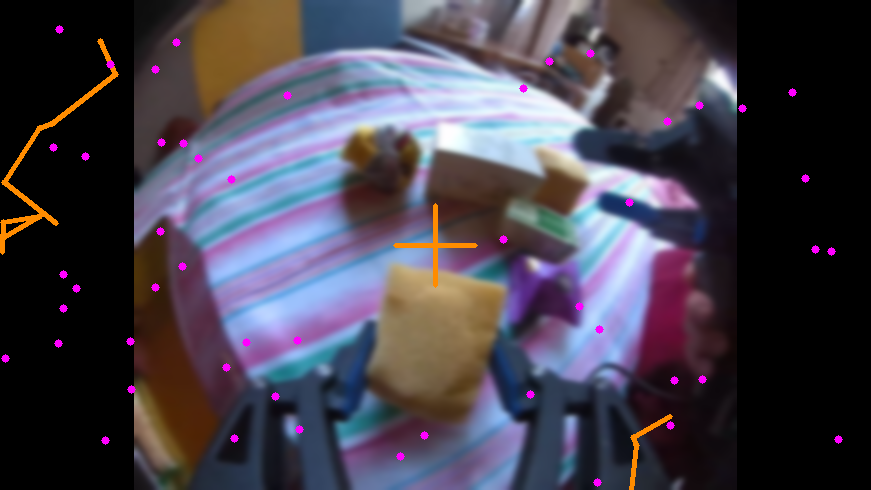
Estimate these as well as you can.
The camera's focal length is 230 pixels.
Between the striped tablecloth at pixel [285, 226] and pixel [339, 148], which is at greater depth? pixel [339, 148]
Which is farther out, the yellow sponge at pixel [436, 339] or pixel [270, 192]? pixel [270, 192]
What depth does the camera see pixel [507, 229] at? 18.0cm
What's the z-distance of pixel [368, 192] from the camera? 19.0cm
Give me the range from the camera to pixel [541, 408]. 5.2cm
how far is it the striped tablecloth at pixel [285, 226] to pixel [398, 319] 13.3cm
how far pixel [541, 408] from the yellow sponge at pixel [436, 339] 5.3cm
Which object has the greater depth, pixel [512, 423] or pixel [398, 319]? pixel [512, 423]
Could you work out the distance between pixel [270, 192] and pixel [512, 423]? 27.4cm
